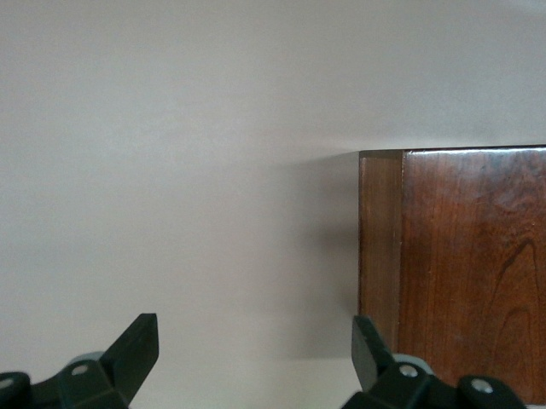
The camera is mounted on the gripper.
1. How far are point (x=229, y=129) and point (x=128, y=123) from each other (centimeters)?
18.4cm
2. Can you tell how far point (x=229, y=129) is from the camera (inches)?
23.5in
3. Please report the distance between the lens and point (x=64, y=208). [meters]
0.619m
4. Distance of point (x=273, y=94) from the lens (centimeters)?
58.7cm
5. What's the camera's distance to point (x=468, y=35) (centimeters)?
57.1cm
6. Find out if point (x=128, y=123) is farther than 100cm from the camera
no
